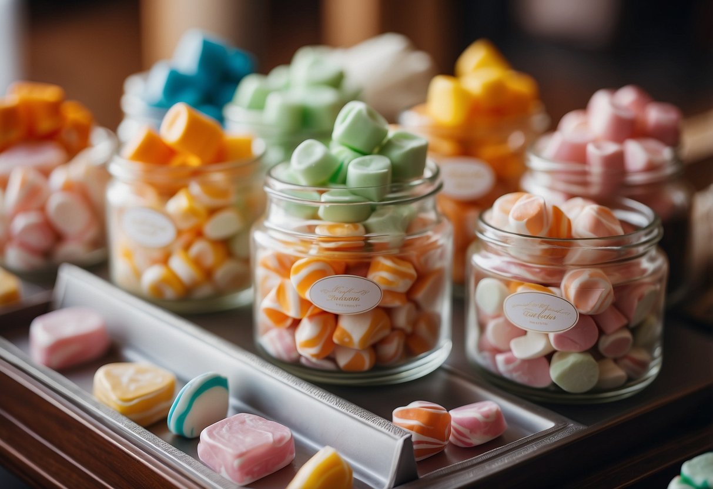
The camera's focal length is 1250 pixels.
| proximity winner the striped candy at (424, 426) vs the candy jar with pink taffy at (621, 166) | The striped candy |
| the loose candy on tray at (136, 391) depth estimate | 526 millimetres |
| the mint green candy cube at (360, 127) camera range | 526 millimetres |
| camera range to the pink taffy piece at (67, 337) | 571 millimetres |
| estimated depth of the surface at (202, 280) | 607 millimetres |
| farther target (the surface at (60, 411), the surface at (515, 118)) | The surface at (515, 118) |
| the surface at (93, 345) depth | 581 millimetres |
